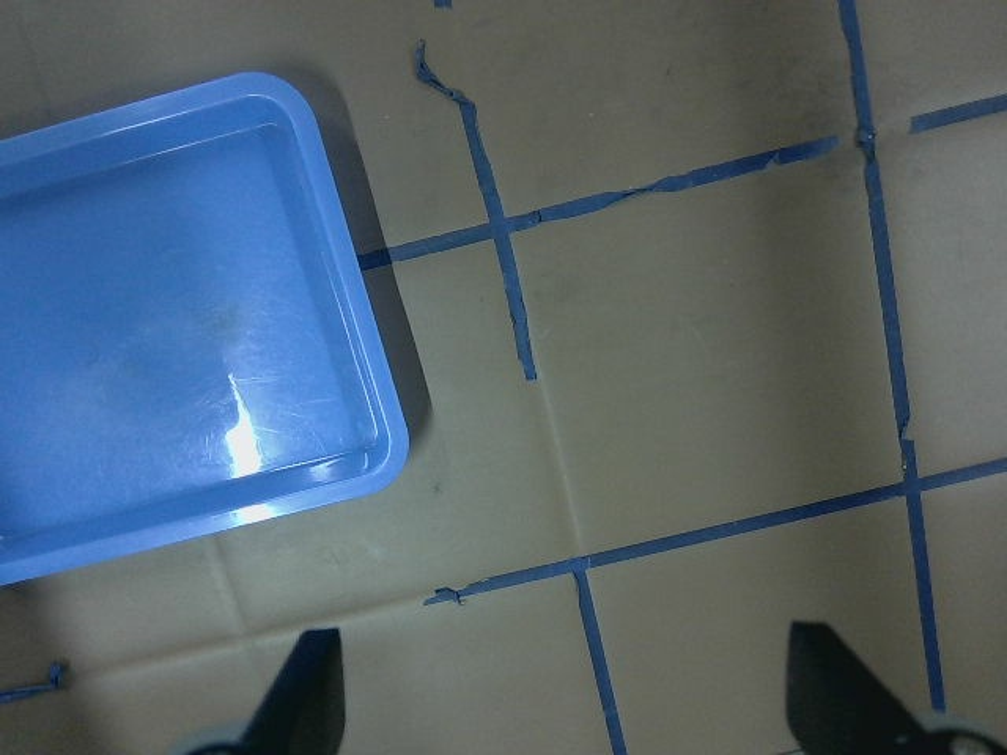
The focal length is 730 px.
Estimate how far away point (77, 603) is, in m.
0.520
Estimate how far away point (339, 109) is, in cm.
45.2
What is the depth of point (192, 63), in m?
0.447
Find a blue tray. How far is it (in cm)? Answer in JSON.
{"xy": [197, 386], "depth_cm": 48.7}
